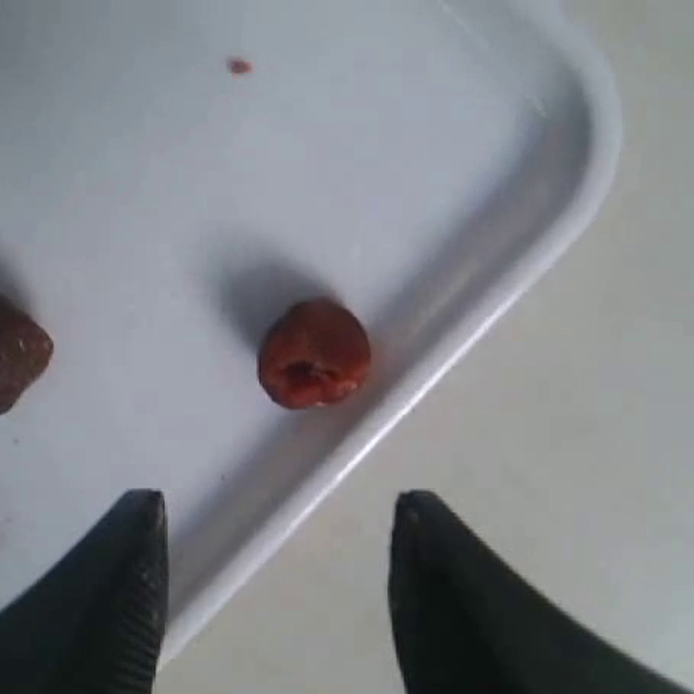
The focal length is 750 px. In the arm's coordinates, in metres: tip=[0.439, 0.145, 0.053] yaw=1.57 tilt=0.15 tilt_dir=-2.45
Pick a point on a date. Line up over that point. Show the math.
Date: pixel (316, 353)
Spot straight below the gripper: (306, 408)
Gap right in the picture ~ 0.002 m
Gap up in the picture ~ 0.018 m
Picture right, in the arm's axes = (cos(yaw), sin(yaw)) = (cos(1.57), sin(1.57)) = (0.001, 1.000)
Picture up, in the arm's axes = (-sin(yaw), cos(yaw)) = (-1.000, 0.001)
Move = gap right * picture right + gap up * picture up = 0.002 * (0.001, 1.000) + 0.018 * (-1.000, 0.001) = (-0.018, 0.002) m
New position = tip + move = (0.439, 0.145) + (-0.018, 0.002) = (0.421, 0.147) m
Length of the move = sqrt((-0.018)**2 + 0.002**2) = 0.018 m
Lined up before the move (within 0.02 m)? 0.018 < 0.02, so yes
